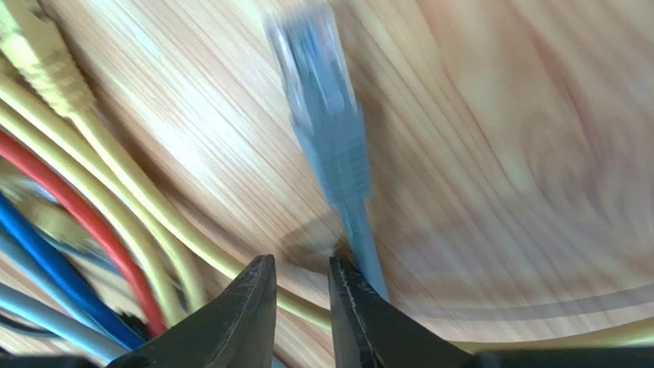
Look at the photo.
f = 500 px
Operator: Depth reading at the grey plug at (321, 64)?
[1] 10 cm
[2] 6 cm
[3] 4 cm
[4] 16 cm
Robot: 1
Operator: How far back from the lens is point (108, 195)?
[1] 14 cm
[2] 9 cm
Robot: 1
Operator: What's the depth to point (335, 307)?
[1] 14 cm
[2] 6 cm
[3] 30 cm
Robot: 1
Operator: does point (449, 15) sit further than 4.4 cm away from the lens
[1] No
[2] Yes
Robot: 2
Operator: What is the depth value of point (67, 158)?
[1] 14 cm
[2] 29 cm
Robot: 1
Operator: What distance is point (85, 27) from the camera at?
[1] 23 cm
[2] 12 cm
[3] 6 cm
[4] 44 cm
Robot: 2
